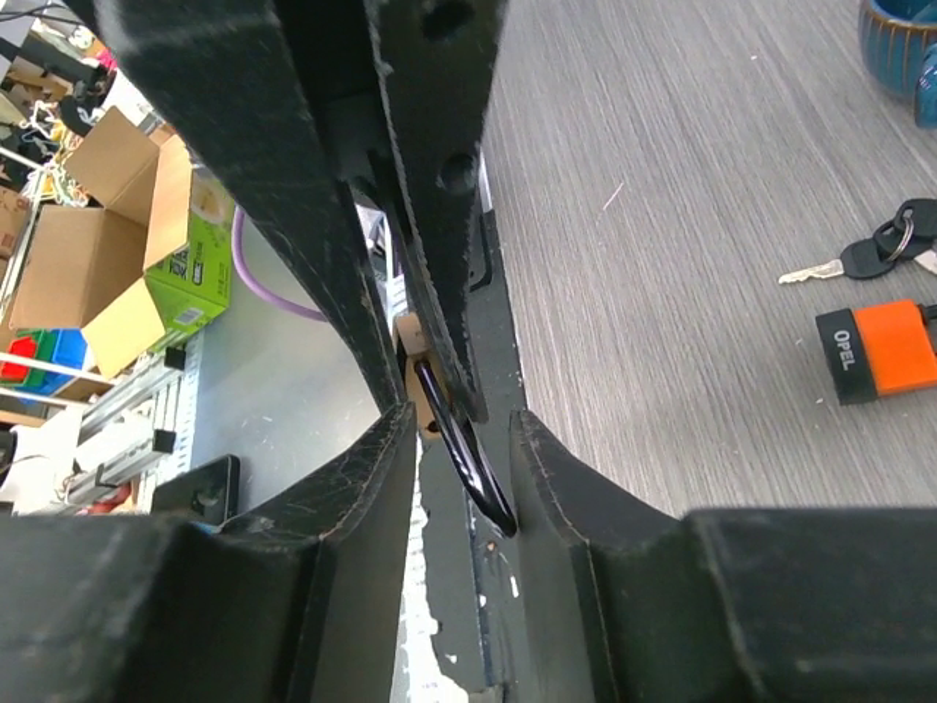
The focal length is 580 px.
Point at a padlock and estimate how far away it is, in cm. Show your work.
Location: (876, 347)
Endpoints: (874, 306), (895, 393)
Size in the image = √((895 - 874)² + (393 - 306)²) = 89 px
True size ≈ 4.3 cm
Depth = focal length · true size / size in the image = 580 · 4.3 / 89 = 28.0 cm
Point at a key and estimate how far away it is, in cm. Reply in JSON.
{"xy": [860, 262], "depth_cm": 29.9}
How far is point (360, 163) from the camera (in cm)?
11.4
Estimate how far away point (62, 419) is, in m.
0.888
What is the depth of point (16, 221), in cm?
342.1
